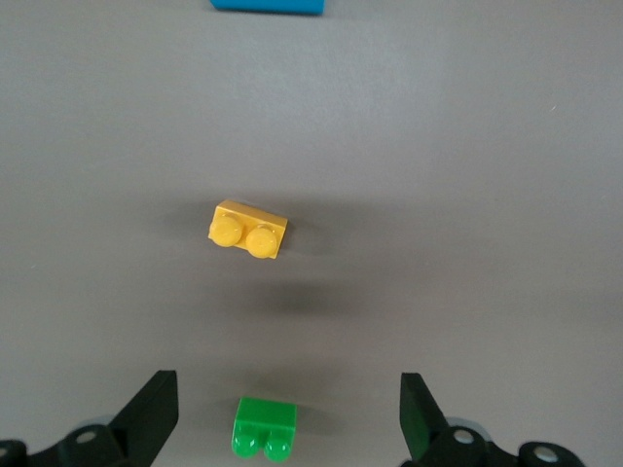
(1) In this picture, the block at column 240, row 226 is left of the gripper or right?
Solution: Left.
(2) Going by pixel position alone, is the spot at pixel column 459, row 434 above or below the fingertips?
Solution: Below.
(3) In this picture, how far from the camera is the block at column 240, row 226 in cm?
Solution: 32.3 centimeters.
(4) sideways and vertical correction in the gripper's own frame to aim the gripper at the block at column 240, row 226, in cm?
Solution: Left by 5.3 centimeters; up by 5.8 centimeters.
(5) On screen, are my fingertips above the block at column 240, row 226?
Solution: No.
